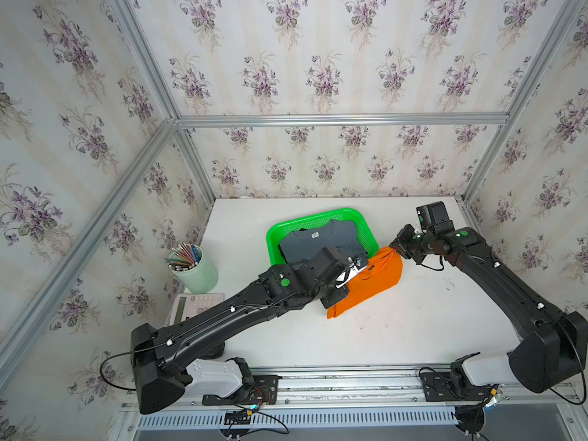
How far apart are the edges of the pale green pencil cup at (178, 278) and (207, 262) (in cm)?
9.9
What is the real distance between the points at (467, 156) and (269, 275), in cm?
98.9
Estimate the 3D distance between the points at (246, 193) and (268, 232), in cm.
34.8
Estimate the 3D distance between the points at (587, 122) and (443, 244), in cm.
56.7
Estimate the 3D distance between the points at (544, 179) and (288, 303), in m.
0.90
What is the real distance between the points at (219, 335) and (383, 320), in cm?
59.6
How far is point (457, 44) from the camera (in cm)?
81.7
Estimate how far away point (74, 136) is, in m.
0.61
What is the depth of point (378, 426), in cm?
70.7
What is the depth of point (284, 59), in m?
0.84
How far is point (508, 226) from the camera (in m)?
1.03
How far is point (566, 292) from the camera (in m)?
0.78
